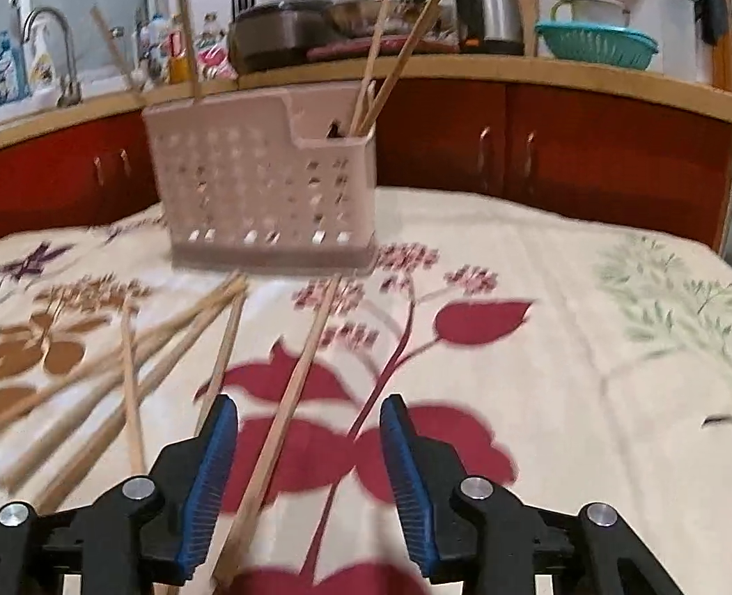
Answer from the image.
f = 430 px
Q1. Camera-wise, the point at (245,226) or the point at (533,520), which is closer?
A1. the point at (533,520)

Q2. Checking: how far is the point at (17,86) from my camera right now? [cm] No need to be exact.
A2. 91 centimeters

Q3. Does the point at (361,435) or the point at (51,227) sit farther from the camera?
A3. the point at (51,227)

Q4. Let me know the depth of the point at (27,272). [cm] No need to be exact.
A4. 38 centimeters

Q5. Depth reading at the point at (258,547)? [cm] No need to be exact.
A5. 14 centimeters

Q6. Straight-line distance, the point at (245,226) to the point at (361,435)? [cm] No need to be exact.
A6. 20 centimeters

